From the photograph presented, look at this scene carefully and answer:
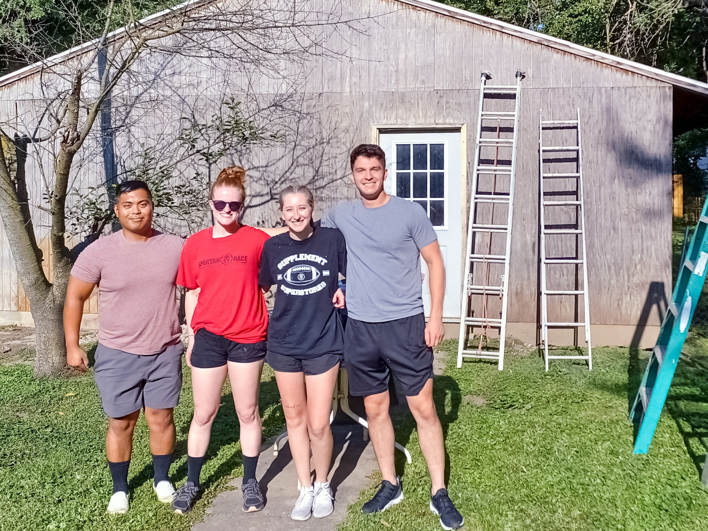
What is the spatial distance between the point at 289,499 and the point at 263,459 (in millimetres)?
668

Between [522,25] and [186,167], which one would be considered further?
[522,25]

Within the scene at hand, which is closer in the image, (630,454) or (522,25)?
(630,454)

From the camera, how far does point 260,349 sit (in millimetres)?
3560

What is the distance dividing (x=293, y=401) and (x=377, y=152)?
1382mm

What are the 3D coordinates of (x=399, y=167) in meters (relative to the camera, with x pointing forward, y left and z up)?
(7.76, -0.54, 1.16)

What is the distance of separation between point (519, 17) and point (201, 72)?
1451cm

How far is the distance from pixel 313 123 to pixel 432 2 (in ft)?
6.38

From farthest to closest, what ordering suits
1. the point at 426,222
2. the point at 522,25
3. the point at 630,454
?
the point at 522,25 → the point at 630,454 → the point at 426,222

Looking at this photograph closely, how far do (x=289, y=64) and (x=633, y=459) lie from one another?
5.56m

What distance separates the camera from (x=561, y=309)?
24.7 ft

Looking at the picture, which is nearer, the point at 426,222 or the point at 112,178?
the point at 426,222

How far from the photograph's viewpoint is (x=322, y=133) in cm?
773

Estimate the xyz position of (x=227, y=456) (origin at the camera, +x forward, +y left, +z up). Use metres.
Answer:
(4.44, 0.86, -1.28)

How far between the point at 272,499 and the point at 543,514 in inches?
59.4

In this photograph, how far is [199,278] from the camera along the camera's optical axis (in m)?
3.53

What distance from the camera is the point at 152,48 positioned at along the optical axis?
5.86 metres

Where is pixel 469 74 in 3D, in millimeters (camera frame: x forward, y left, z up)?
(7503, -1318, 2175)

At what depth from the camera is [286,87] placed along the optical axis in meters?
7.71

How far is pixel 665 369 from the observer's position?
13.7ft

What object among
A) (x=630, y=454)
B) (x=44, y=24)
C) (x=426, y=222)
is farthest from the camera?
(x=44, y=24)

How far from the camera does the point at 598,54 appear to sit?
23.7ft

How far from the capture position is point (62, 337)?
253 inches
